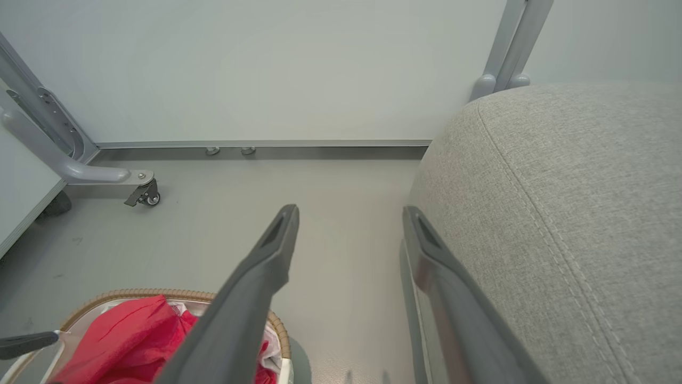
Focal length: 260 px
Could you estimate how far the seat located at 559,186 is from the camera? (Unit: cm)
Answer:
17.8 centimeters
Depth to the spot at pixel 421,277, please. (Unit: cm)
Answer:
8.6 centimeters
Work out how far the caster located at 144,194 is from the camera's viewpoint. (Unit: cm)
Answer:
58.0 centimeters
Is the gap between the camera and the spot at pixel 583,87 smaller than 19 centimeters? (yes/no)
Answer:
no
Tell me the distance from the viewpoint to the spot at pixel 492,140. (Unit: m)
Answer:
0.235 meters
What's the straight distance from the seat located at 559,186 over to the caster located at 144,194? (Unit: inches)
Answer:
28.2 inches
